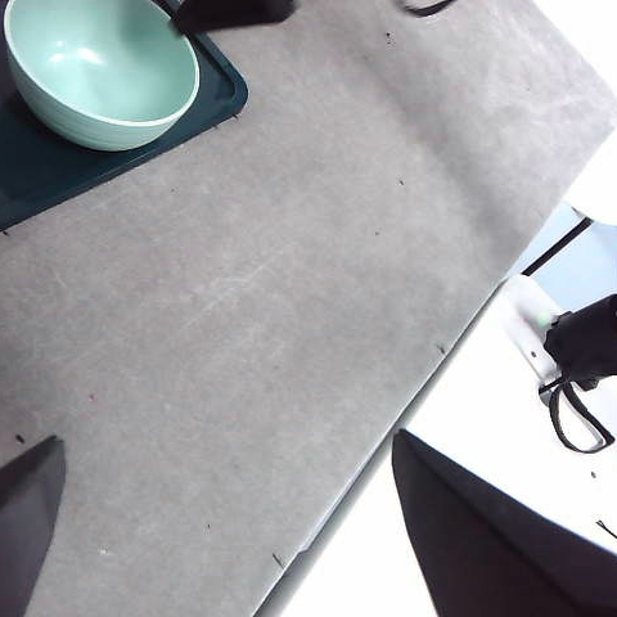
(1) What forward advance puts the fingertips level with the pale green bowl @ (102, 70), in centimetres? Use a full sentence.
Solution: The axial distance from the jaws to the pale green bowl @ (102, 70) is 35.1 centimetres.
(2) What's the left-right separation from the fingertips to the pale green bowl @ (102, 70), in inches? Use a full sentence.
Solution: To line the gripper up with the pale green bowl @ (102, 70), it needs to move 3.7 inches left.
